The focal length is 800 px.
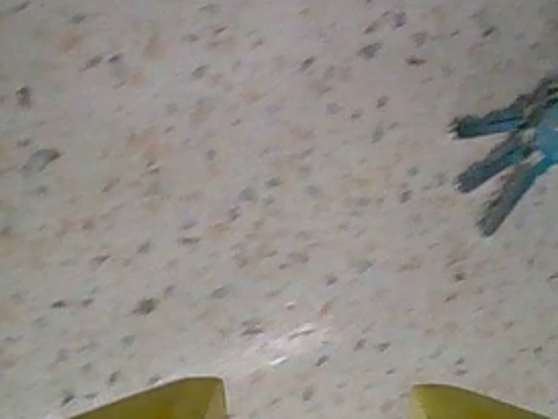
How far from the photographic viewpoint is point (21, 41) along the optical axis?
5.57 inches

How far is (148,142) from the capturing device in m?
0.155

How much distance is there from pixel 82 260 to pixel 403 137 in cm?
7.4

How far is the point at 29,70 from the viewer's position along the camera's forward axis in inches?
5.65

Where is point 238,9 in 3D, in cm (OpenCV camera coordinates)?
(-0.8, -4.0, 15.6)

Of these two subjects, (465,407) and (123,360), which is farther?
(123,360)

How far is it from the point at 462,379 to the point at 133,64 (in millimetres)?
114

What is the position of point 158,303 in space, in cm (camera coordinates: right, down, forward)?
(-2.4, 1.9, 16.5)

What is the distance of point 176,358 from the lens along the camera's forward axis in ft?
0.556

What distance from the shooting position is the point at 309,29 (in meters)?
0.163

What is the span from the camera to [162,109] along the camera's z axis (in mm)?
155

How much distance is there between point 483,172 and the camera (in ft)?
0.623

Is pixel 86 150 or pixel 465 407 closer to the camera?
pixel 465 407

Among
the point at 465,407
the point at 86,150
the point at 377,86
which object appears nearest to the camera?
the point at 465,407

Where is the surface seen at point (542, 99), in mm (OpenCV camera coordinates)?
(65, -27, 192)

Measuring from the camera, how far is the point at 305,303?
0.586 feet

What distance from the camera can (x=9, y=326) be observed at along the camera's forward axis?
0.504ft

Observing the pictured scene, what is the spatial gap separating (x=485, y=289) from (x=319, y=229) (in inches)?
1.99

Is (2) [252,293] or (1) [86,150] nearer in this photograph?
(1) [86,150]

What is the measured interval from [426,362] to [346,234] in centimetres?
4.2

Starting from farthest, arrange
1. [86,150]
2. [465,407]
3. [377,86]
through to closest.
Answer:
1. [377,86]
2. [86,150]
3. [465,407]

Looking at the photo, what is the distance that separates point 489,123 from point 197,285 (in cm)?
7.9
